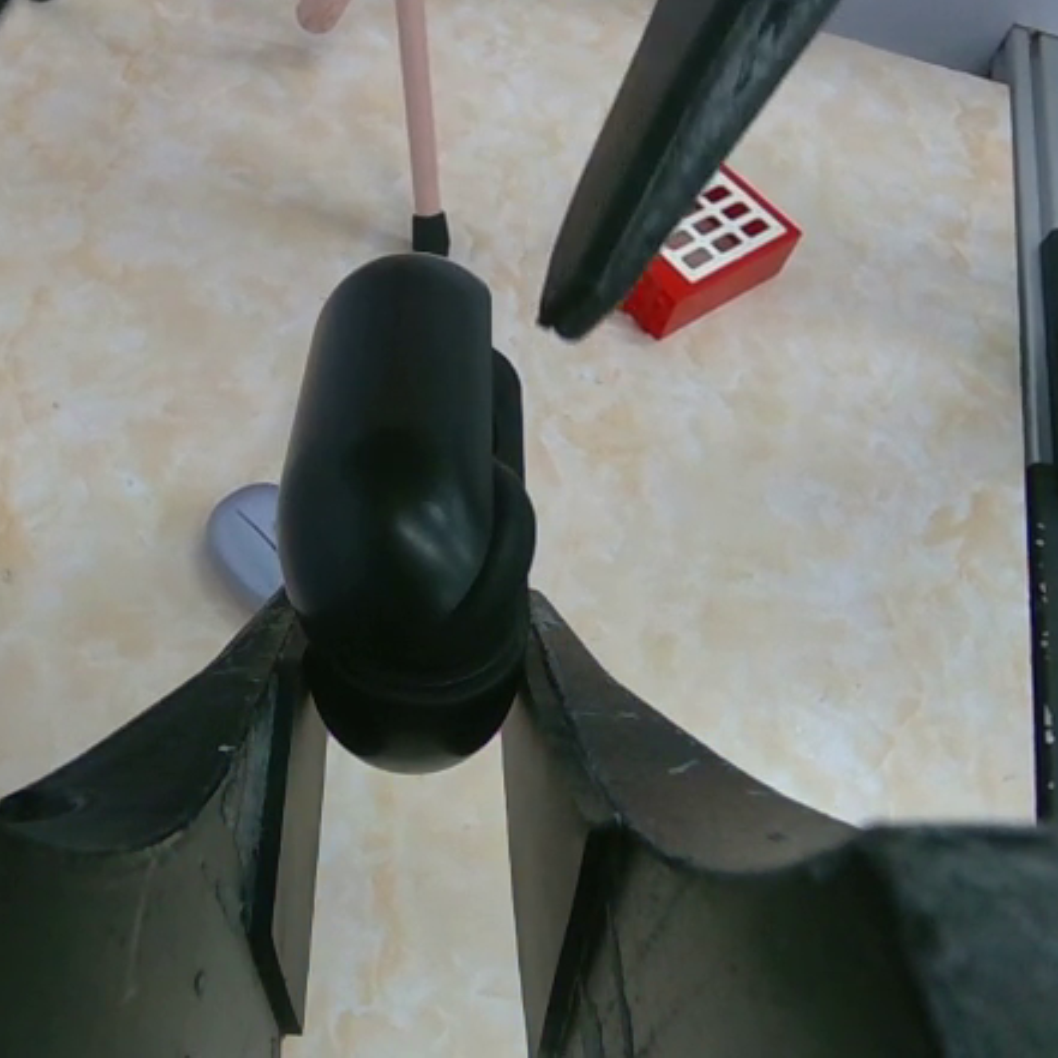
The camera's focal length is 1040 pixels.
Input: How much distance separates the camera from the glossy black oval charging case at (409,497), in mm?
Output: Approx. 104 mm
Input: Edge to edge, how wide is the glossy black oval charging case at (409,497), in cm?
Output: Approx. 2.8 cm
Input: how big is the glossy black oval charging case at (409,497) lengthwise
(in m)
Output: Approx. 0.064 m
